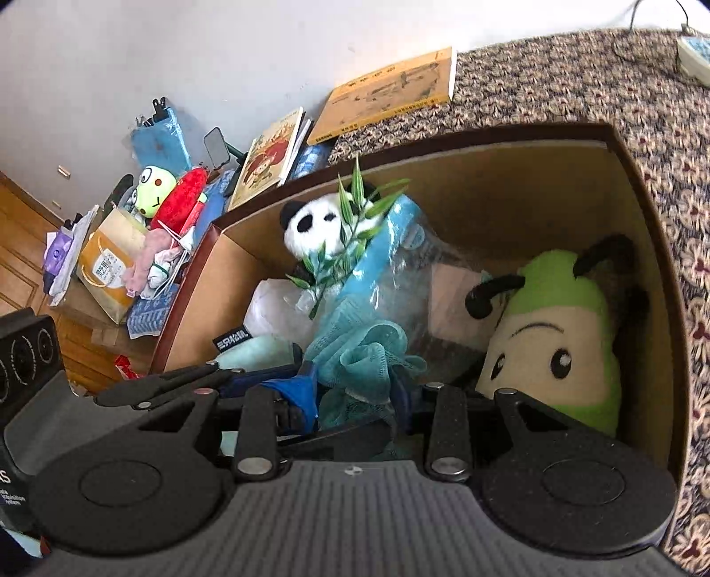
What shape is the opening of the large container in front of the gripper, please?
Roughly rectangular
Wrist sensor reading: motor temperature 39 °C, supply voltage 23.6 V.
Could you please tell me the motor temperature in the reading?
The motor temperature is 39 °C.
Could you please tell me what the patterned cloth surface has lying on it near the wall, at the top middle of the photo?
A book with an orange-brown cover is lying on the patterned cloth near the wall.
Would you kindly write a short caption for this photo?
A black gripper reaches into an open box holding a panda toy, a green plush and a teal mesh puff.
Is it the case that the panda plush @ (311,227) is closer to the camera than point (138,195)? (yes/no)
yes
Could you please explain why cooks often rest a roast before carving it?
Resting lets the juices settle back through the meat, so less is lost when it is carved.
